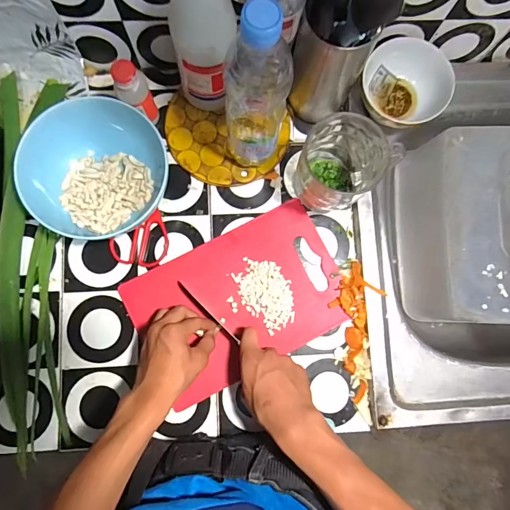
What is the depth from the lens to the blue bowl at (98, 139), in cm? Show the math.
Edge pixels: (13, 167), (168, 167)
Real span across the view ≈ 19.7 cm
Span in the image = 168 - 13 = 155 px
Focal length ≈ 360 px
Distance from the camera = focal length · real span / span in the image = 360 · 19.7 / 155 = 45.8 cm
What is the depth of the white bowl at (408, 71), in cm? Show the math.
Edge pixels: (361, 82), (455, 82)
Real span across the view ≈ 12.4 cm
Span in the image = 455 - 361 = 94 px
Distance from the camera = focal length · real span / span in the image = 360 · 12.4 / 94 = 47.5 cm
